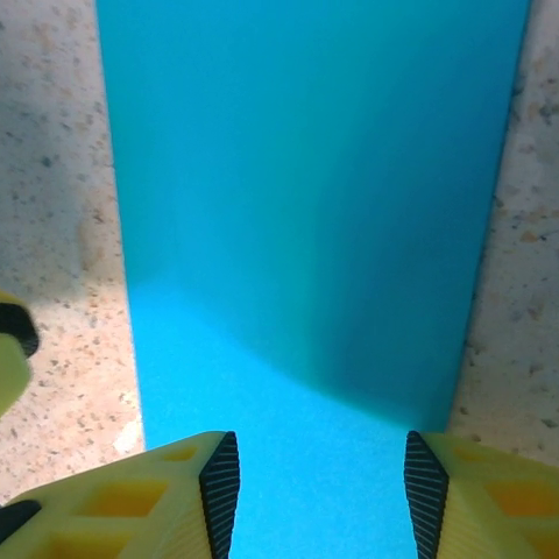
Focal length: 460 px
To center the teal-blue paper sheet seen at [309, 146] on the gripper's axis, what sideways and vertical motion is required, in inches? Format: JSON Use signs: + is right and up. Answer: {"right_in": -0.1, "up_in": 2.2}
Advance the TCP 0.6 in along its approach direction: would it remain short of the teal-blue paper sheet? Format: JSON Answer: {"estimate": true}
